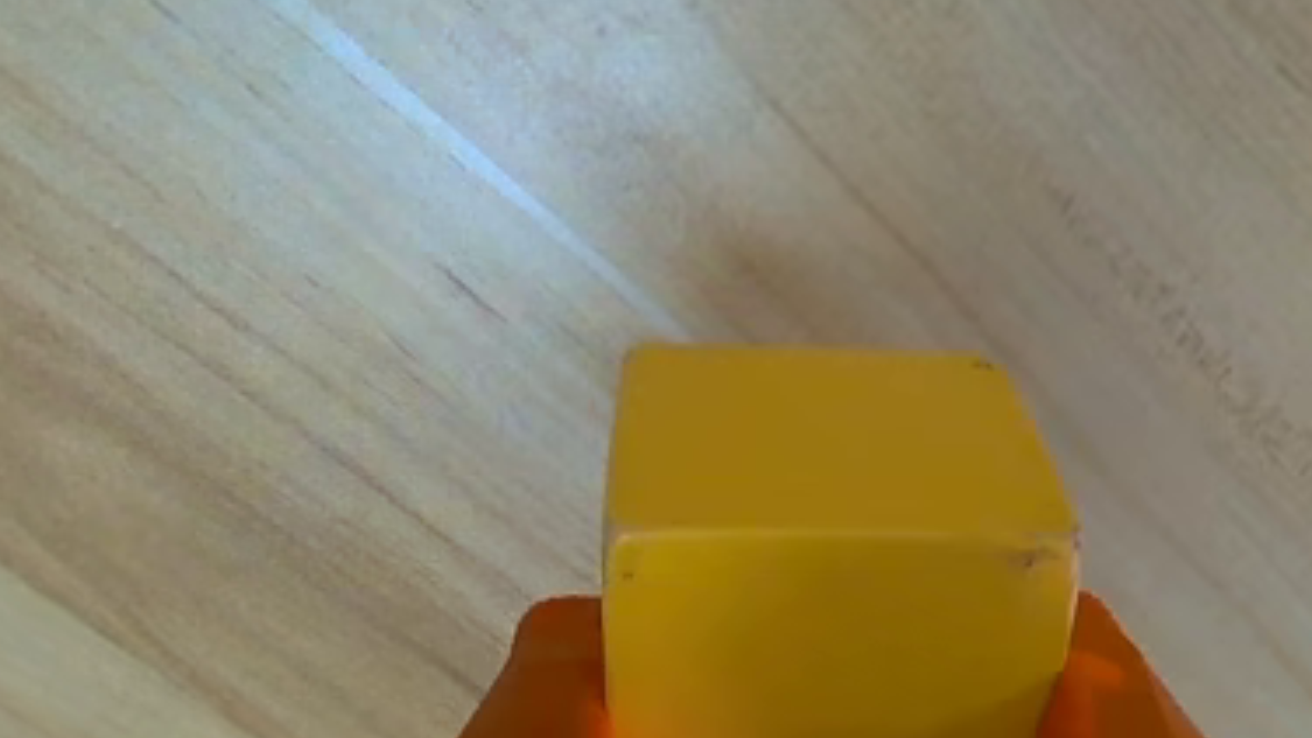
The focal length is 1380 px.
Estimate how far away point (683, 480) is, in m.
0.12
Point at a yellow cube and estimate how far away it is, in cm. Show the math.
Pixel: (837, 599)
Edge pixels: (608, 621), (1069, 632)
Apparent size = sqrt((1069 - 608)^2 + (632 - 621)^2) = 461 px
Real size: about 4.0 cm
Distance = focal length * real size / apparent size = 1380 * 4.0 / 461 = 12.0 cm
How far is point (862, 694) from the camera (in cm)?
12.2
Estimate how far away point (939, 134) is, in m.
0.17
